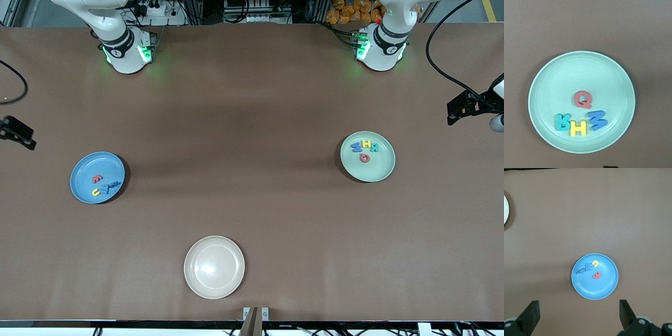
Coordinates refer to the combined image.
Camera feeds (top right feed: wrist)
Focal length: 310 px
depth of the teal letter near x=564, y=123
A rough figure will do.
~605mm
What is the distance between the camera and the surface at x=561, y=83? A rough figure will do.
~592mm
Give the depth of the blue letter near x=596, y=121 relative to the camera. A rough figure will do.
~612mm
